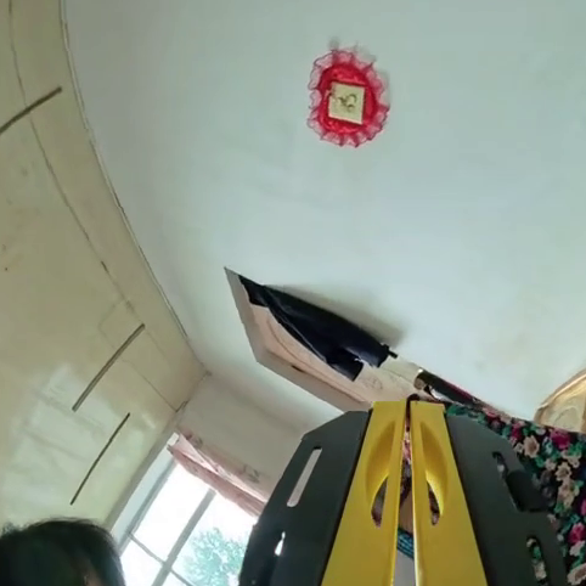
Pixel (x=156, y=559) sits 9.8 ft from the camera.
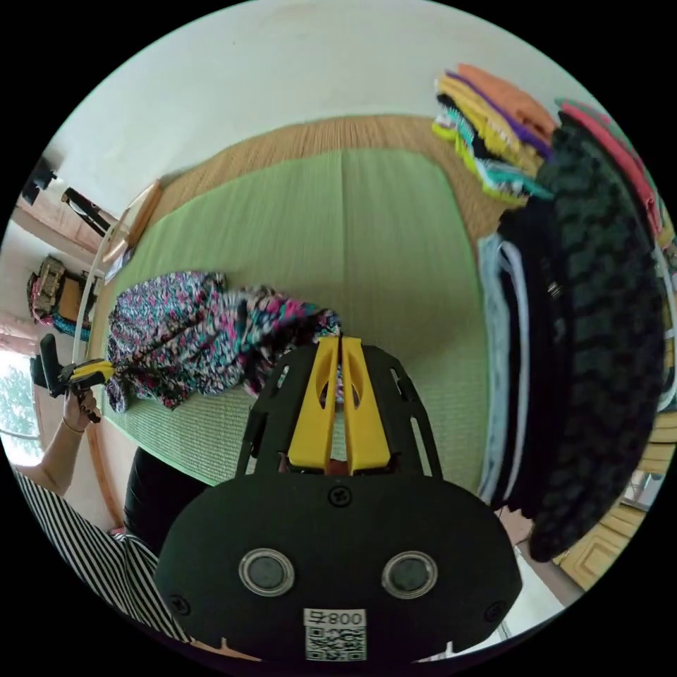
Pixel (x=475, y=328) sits 0.8 ft from the camera.
